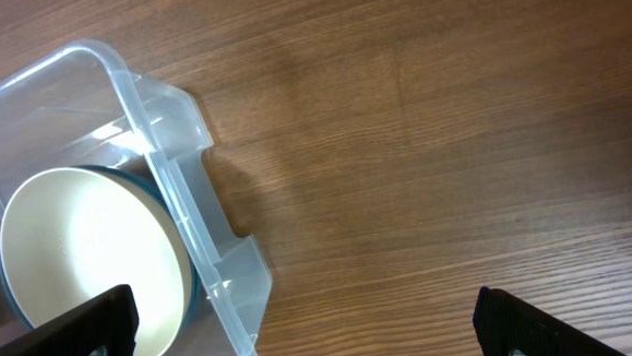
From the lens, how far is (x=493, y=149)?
33.6 cm

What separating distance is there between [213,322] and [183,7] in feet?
1.115

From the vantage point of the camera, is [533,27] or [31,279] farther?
[31,279]

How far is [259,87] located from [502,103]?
234 mm

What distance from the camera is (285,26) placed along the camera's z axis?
0.343 metres

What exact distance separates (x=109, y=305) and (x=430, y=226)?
318 millimetres

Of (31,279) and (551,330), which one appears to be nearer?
(551,330)

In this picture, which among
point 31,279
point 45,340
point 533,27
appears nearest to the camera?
point 45,340

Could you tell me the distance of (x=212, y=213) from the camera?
0.357 metres

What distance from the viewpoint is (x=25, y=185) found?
31.2 centimetres

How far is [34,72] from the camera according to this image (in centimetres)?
23.6

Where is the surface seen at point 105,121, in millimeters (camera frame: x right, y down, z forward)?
(-227, -61, 378)

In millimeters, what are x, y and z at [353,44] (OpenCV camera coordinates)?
(36, -128, 338)

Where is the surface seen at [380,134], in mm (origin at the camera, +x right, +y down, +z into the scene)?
(63, -42, 348)

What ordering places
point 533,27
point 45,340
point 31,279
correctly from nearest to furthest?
point 45,340 < point 533,27 < point 31,279

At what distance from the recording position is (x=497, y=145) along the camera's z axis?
336 millimetres

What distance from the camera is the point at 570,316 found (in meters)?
0.351

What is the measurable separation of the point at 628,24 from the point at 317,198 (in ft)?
1.046

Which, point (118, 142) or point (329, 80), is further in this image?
point (118, 142)

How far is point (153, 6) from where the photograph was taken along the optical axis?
0.355 metres

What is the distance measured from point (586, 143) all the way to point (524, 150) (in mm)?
55

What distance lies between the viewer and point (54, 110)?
1.257 feet

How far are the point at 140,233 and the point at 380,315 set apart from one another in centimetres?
26.4
